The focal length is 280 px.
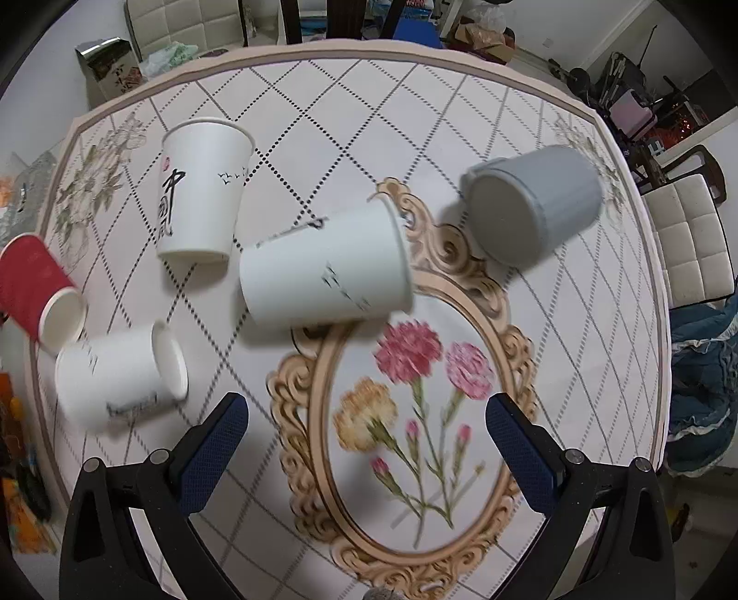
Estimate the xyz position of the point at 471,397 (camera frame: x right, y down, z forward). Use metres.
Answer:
(0.081, 0.066, 0.205)

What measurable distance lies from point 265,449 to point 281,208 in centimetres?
18.0

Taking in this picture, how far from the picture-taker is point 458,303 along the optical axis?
21.2 centimetres

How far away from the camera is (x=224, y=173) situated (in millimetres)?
149

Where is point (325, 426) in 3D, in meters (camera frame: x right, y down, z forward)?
(-0.029, 0.080, 0.188)

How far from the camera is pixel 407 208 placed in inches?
8.49

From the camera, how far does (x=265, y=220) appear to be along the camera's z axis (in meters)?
0.198

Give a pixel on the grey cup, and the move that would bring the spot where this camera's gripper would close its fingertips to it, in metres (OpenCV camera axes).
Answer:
[533, 208], offset (0.103, -0.102, 0.018)

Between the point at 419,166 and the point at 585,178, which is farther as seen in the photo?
the point at 419,166

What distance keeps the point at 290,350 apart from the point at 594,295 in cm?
31.1

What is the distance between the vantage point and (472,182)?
7.26 inches

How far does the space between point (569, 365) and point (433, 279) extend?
0.166m

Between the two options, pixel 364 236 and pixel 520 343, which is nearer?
pixel 364 236

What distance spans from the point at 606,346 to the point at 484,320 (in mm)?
181

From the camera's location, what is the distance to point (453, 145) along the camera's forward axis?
9.09 inches

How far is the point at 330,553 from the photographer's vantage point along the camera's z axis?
174 mm

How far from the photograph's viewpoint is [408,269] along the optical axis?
0.139m

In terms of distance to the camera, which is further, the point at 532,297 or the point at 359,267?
the point at 532,297
